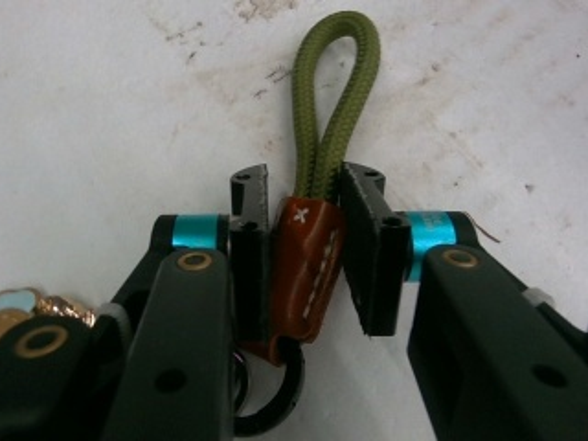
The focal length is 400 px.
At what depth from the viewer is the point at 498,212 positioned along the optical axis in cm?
11.7

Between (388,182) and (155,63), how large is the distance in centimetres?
8.5

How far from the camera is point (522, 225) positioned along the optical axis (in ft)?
0.380

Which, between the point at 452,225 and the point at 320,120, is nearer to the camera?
the point at 452,225

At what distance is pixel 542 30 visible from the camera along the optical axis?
0.141 m

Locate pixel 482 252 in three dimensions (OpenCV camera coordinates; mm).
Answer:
(35, 6, 77)

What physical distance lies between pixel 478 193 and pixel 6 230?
0.136 meters

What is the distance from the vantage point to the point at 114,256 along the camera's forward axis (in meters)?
0.107

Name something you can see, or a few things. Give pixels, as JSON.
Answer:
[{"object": "black ring", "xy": [274, 394]}]

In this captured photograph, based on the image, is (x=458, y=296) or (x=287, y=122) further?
(x=287, y=122)

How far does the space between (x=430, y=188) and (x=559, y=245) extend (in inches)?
1.48

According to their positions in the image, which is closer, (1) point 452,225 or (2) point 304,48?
(1) point 452,225

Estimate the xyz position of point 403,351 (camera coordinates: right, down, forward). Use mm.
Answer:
(27, 33, 102)

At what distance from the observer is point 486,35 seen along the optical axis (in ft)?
0.458

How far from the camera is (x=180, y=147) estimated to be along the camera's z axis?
11.9cm

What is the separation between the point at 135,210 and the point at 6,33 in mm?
85

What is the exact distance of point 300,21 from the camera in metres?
0.139

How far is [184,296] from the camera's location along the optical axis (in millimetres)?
62
